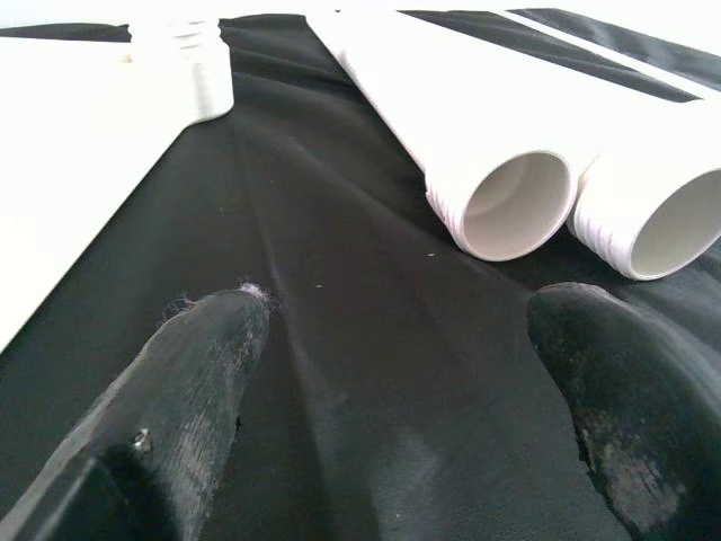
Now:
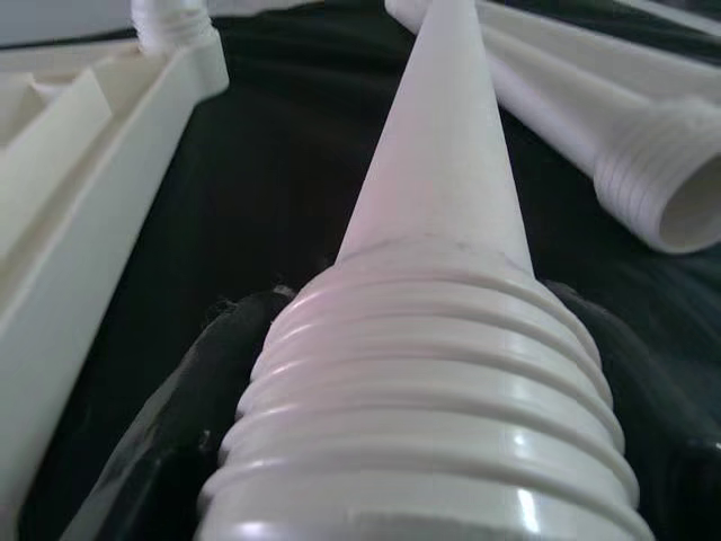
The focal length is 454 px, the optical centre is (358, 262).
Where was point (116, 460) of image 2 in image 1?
on the gripper
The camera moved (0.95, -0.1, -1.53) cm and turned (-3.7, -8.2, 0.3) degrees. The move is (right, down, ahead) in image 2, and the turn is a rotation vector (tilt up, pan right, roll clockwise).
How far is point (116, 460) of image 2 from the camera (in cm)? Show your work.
Match in image 1: it moves with the camera, so can't triangulate
Depth by eye ≈ 5.9 cm
